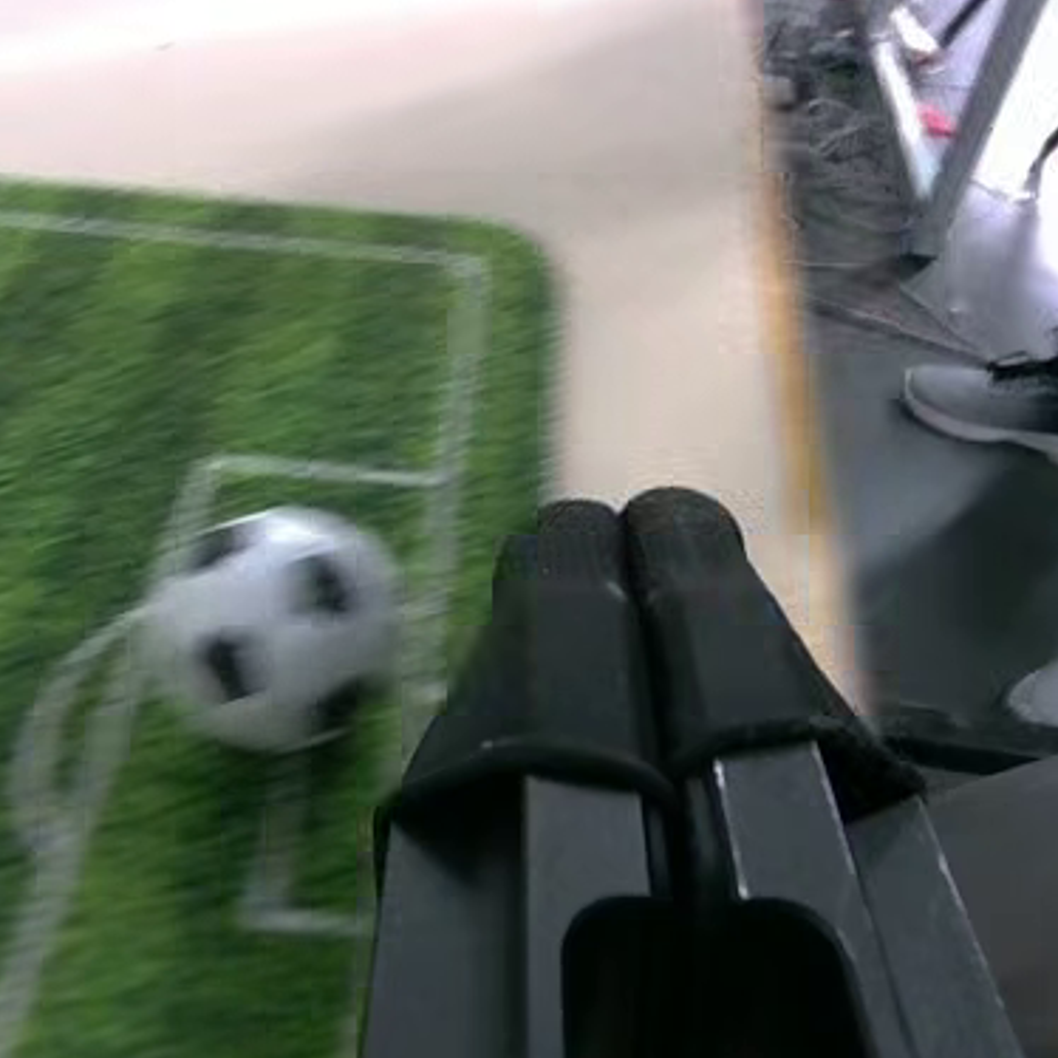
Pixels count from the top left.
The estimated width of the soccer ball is 0.025 metres.
